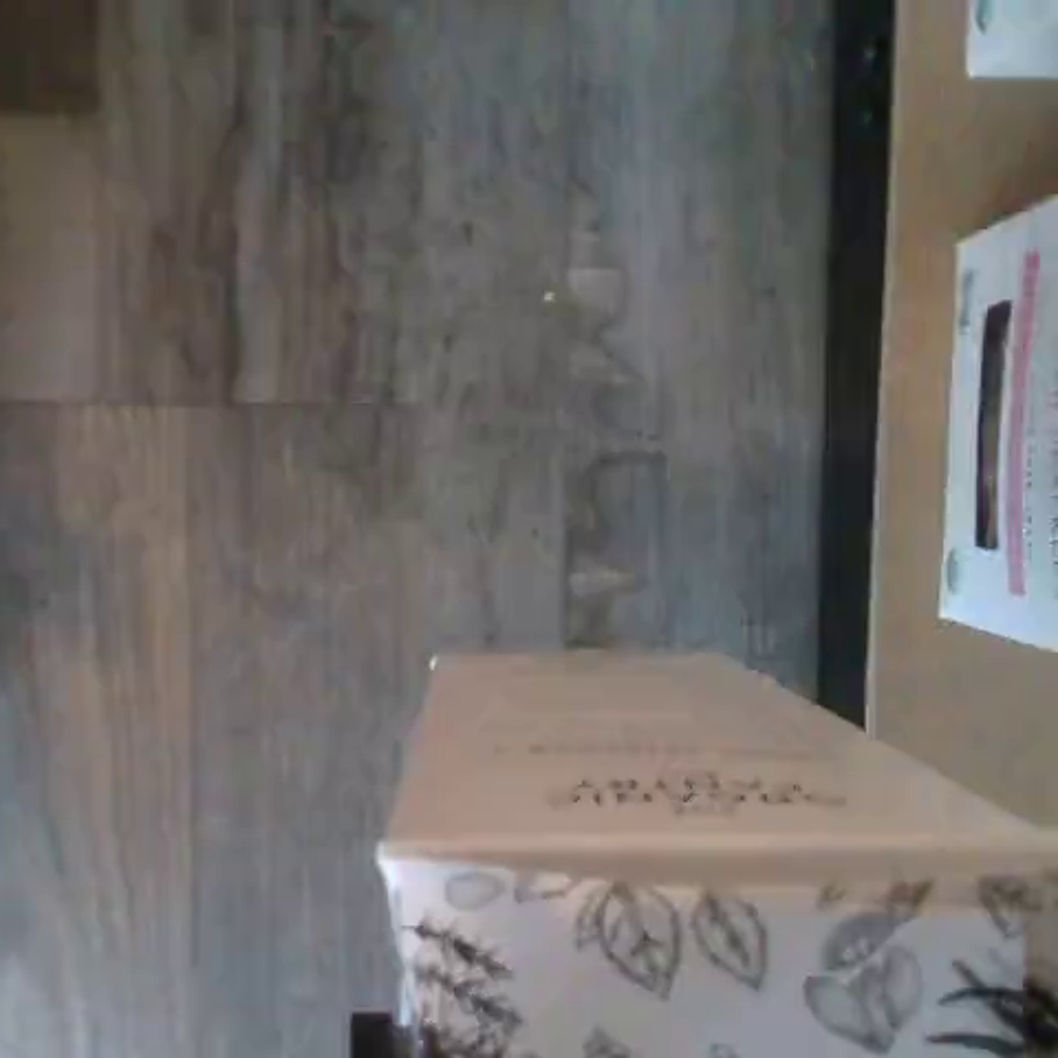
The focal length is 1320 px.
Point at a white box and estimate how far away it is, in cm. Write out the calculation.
Location: (1001, 463)
Opposite edges: (998, 225), (998, 633)
Span in the image = 633 - 225 = 408 px
Actual span ≈ 11.7 cm
Distance = focal length × actual span / span in the image = 1320 × 11.7 / 408 = 37.9 cm
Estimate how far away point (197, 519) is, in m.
0.51
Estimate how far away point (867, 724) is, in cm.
43.5
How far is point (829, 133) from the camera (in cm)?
48.9
